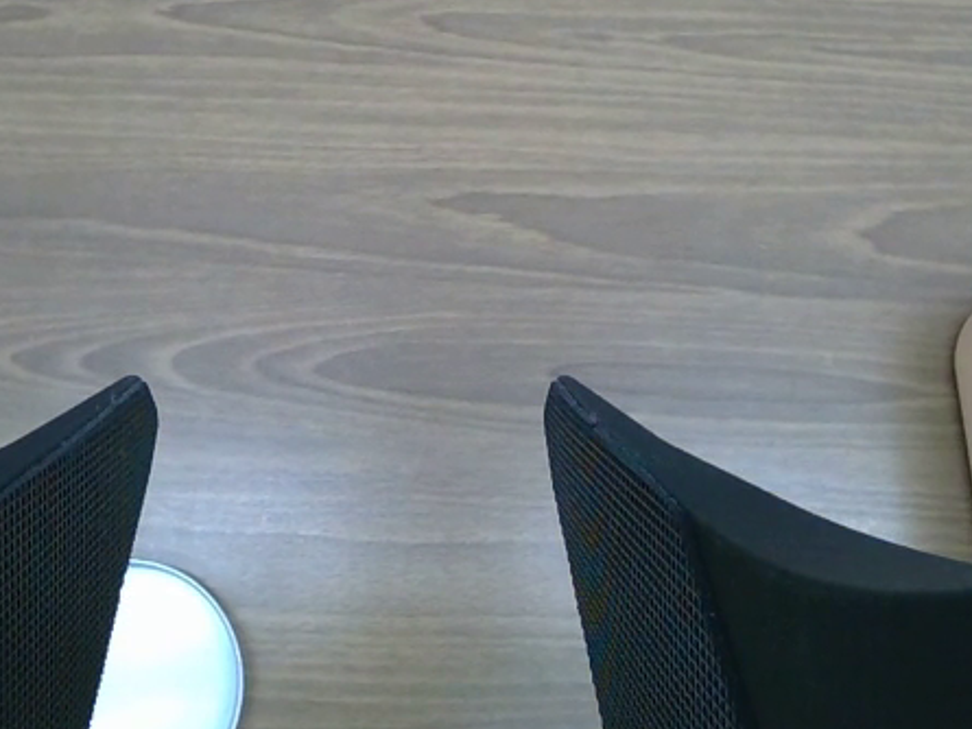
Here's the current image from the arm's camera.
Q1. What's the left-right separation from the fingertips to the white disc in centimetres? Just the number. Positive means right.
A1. -6.9

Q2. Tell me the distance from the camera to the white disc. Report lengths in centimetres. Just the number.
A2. 29.4

